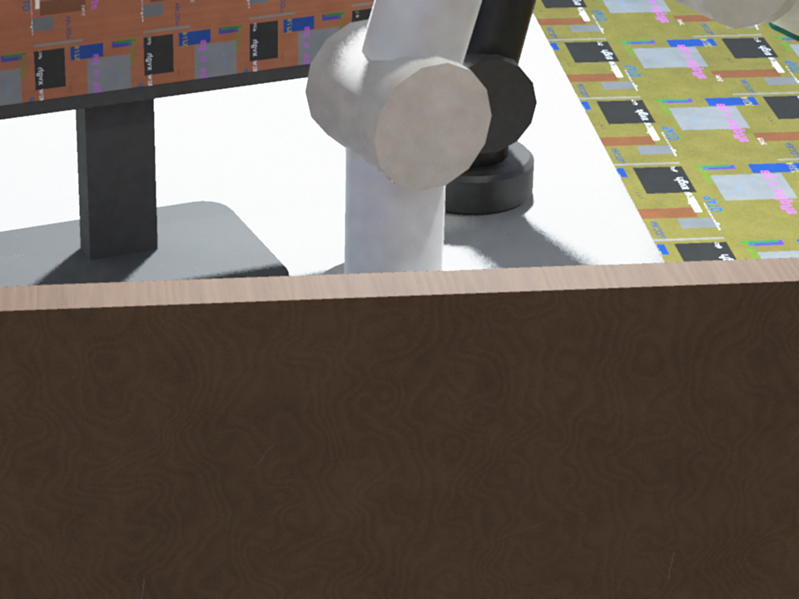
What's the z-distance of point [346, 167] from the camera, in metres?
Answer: Close to 1.77 m.
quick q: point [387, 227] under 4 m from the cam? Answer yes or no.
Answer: Yes.
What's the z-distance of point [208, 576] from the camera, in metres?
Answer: Roughly 0.93 m.
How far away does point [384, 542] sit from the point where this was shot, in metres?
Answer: Point [384, 542] sits about 0.94 m away.
